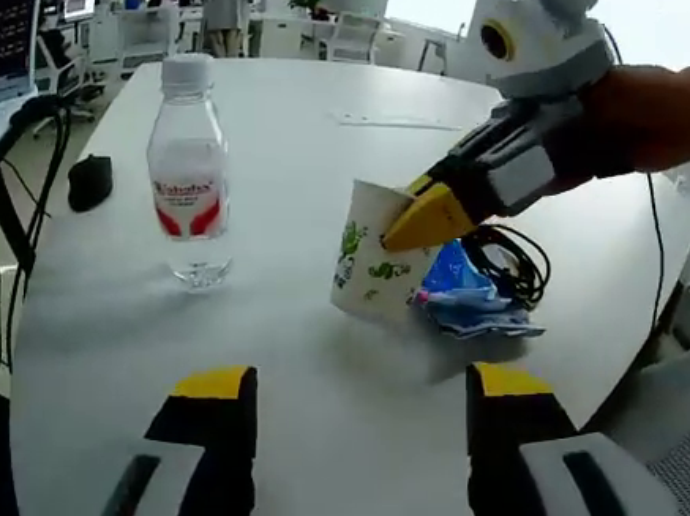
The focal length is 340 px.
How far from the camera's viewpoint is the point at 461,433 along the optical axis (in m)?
0.20

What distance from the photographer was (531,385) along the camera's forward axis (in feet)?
0.28

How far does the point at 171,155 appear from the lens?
6.59 inches

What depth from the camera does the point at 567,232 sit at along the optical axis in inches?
16.99

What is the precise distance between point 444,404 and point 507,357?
0.260 ft

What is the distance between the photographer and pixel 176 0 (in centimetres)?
211.3

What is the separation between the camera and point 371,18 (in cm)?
264.2

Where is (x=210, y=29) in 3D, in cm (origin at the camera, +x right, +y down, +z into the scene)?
(-116.2, -186.2, 212.8)

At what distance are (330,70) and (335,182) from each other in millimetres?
682

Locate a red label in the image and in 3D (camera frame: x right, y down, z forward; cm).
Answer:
[191, 188], at (-9.3, -4.0, 18.3)

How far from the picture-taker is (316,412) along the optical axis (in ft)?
0.67

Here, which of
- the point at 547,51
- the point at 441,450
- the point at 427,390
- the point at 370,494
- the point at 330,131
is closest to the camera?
the point at 547,51

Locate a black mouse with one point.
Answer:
[89, 182]

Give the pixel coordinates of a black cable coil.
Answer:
(523, 261)

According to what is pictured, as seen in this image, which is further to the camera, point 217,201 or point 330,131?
point 330,131

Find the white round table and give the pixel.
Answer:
(321, 368)

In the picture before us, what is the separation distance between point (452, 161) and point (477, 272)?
0.411 feet

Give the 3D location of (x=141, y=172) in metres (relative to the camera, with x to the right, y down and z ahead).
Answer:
(-0.262, -0.101, 0.357)

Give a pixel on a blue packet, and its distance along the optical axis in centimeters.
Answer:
(471,297), 24.9 centimeters

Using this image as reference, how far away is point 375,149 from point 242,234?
0.29 meters

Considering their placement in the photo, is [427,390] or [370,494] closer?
[370,494]

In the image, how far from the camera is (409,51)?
353.0 cm
